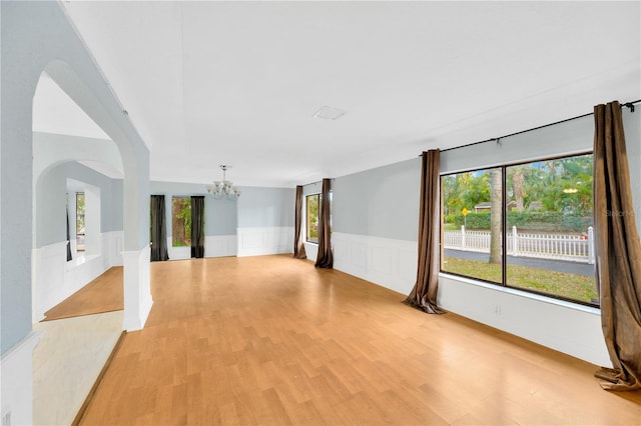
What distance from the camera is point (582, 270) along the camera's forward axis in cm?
304

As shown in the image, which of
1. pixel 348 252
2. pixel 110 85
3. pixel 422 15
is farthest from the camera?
pixel 348 252

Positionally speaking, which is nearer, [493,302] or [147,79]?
[147,79]

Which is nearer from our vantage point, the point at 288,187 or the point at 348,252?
the point at 348,252

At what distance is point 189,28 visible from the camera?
1632mm

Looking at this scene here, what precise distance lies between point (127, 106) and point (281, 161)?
10.8ft

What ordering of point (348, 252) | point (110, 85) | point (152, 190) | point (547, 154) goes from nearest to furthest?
point (110, 85)
point (547, 154)
point (348, 252)
point (152, 190)

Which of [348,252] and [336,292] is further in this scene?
[348,252]

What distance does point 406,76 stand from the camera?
2.21m

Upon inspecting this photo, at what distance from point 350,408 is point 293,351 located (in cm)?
94

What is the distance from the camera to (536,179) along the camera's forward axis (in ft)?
10.3

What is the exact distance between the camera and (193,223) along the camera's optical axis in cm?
816

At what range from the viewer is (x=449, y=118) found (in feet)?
10.3

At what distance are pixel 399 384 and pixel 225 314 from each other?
2.52m

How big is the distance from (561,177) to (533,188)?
29 centimetres

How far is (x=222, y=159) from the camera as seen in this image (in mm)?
5523

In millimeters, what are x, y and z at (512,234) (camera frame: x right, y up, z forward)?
(2499, -281, 3422)

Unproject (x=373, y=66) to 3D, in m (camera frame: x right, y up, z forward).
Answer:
(0.41, 1.15, 2.06)

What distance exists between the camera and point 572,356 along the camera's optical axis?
264 centimetres

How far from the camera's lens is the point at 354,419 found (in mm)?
1854

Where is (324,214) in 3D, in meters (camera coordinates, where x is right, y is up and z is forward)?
(0.09, -0.04, 6.88)

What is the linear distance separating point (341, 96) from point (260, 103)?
33.1 inches

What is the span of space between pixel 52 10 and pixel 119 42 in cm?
57
